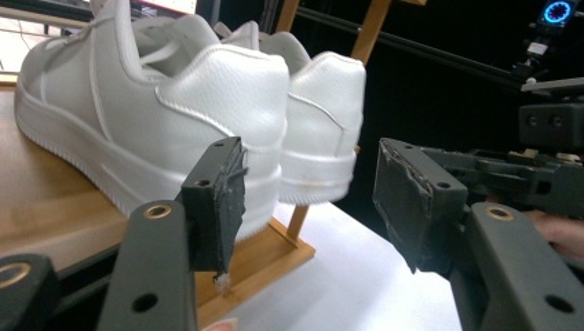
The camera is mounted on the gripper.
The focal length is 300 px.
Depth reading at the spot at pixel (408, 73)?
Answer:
1160 mm.
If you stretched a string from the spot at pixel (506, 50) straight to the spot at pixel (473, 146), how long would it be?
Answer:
333 mm.
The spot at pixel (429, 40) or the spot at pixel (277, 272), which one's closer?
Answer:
The spot at pixel (277, 272).
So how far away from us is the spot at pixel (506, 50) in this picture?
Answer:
980 mm.
